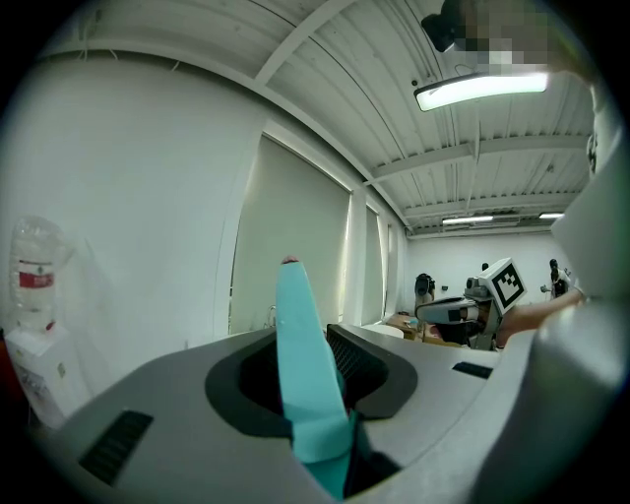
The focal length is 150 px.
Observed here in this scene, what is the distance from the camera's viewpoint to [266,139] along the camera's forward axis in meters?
1.149

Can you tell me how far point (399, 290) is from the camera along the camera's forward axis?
323.8 centimetres

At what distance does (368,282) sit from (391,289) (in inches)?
44.10

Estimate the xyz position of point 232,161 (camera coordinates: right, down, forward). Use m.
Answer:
(-0.552, -0.627, 0.856)

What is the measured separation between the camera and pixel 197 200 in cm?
72.1

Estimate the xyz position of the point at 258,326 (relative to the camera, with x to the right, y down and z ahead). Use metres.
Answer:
(-0.441, 0.593, 1.086)

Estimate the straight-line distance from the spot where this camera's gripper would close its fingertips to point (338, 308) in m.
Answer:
1.842

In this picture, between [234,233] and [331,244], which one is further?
[331,244]

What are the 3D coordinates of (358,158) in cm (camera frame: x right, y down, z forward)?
(58.7, -121.2, 168.4)

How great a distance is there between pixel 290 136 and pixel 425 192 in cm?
256.2

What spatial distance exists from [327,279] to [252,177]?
126.2 cm

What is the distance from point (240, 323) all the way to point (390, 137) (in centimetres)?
242.4

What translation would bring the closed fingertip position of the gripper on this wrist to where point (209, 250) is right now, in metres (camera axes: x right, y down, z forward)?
(-0.621, -0.067, 0.663)

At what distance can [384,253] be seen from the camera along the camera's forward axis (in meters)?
2.661

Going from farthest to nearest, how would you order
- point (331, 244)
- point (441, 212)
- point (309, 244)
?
point (441, 212) > point (331, 244) > point (309, 244)

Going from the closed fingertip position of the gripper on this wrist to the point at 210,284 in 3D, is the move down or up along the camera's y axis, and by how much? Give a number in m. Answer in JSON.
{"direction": "down", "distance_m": 0.137}

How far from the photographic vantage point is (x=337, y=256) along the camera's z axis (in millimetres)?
1802

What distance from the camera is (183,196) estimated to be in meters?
0.663

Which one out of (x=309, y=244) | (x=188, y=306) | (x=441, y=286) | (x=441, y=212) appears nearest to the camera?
(x=188, y=306)

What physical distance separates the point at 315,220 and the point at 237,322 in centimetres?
119.8

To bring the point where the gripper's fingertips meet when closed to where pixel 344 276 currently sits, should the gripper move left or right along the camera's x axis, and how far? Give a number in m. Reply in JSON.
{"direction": "right", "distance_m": 0.392}

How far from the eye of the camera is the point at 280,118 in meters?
1.080

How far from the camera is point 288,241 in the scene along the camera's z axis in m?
1.323

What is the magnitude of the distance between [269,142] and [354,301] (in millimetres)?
2041

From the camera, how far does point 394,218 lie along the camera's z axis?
9.877 ft

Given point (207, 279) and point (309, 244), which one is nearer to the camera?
point (207, 279)

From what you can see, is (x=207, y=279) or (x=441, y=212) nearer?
(x=207, y=279)
